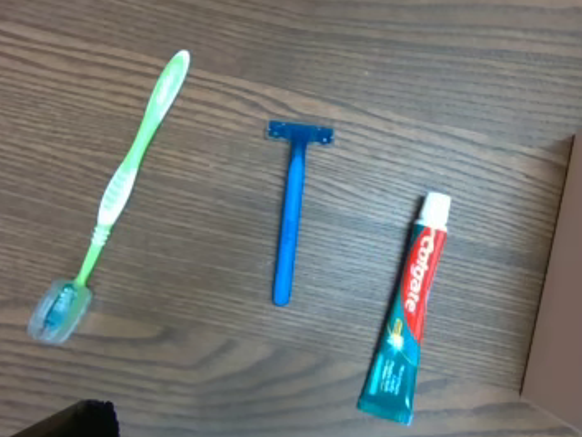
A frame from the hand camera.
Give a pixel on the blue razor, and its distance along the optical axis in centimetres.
(x=289, y=210), 33.2 cm
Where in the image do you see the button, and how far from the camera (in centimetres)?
not in the image
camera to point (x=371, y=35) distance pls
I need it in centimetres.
35.4
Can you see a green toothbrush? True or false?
true
